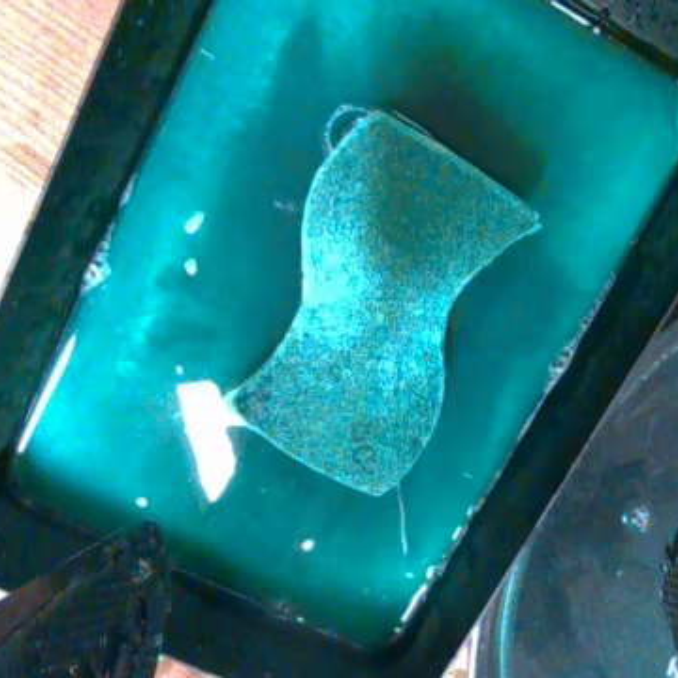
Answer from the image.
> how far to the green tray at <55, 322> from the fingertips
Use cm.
approximately 17.8cm
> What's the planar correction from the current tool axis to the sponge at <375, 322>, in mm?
left 15mm, down 22mm
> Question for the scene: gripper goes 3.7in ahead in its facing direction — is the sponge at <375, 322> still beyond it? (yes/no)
yes
